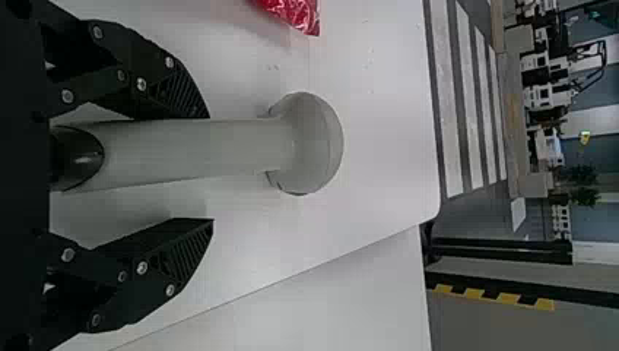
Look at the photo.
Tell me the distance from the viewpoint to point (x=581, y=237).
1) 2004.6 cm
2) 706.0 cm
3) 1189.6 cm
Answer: 3)
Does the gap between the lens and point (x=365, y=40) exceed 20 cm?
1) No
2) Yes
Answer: 2)
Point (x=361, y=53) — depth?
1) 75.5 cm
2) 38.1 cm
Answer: 2)
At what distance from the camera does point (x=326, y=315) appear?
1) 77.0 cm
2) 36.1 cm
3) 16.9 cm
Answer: 2)
